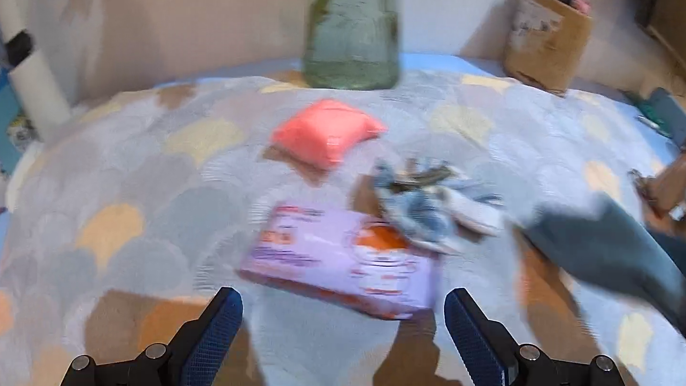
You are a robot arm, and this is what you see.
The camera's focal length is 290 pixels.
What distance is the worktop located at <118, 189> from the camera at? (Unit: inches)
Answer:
6.3 inches
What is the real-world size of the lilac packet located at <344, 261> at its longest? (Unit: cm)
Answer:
8.0 centimeters
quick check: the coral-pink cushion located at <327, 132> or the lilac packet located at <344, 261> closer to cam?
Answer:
the lilac packet
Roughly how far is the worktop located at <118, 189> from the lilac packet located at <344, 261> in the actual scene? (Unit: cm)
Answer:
16.4 centimeters
